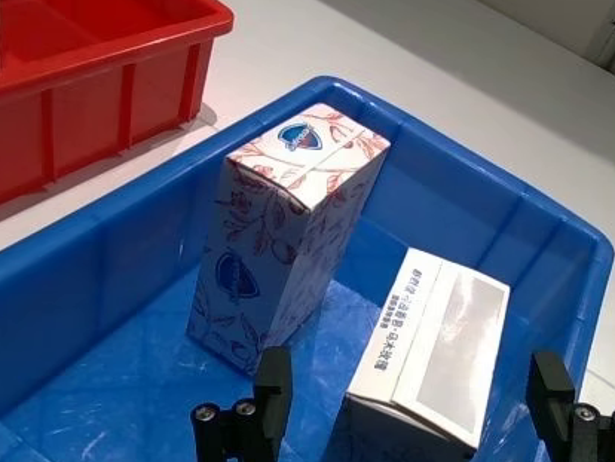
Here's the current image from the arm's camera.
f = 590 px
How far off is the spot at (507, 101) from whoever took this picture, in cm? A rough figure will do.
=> 54 centimetres
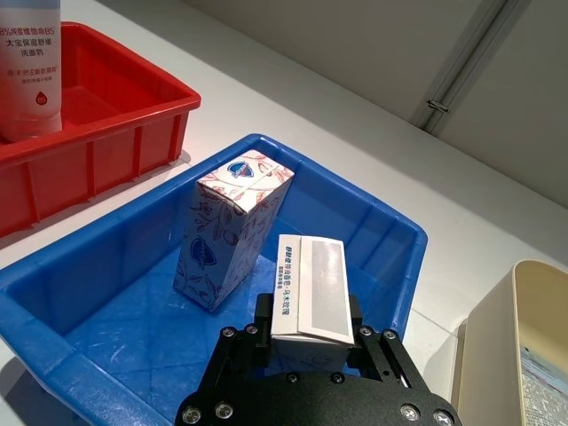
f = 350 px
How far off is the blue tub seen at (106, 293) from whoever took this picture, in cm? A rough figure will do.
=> 22 centimetres
